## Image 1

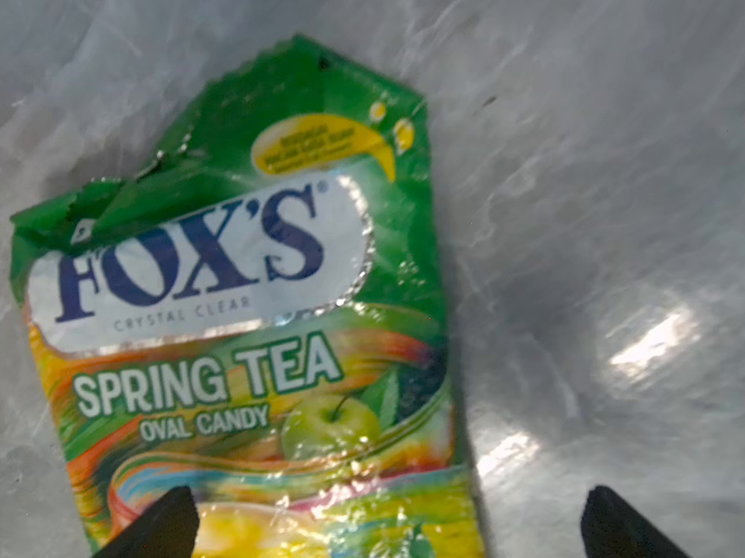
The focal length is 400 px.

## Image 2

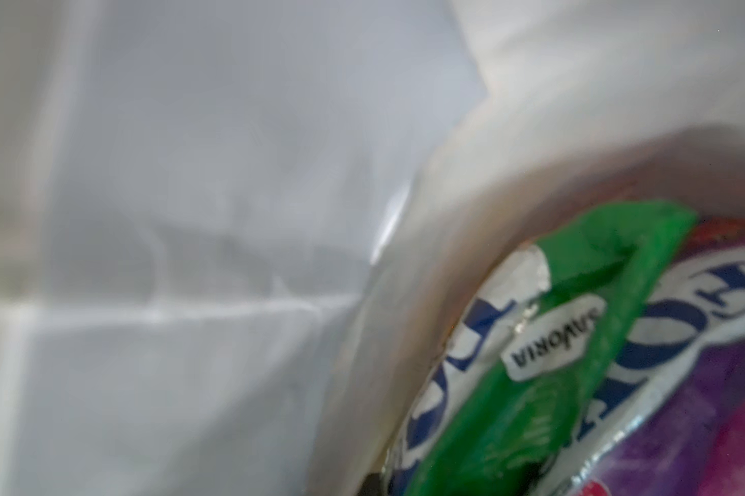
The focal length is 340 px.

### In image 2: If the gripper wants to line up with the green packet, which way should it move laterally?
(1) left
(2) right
(2) right

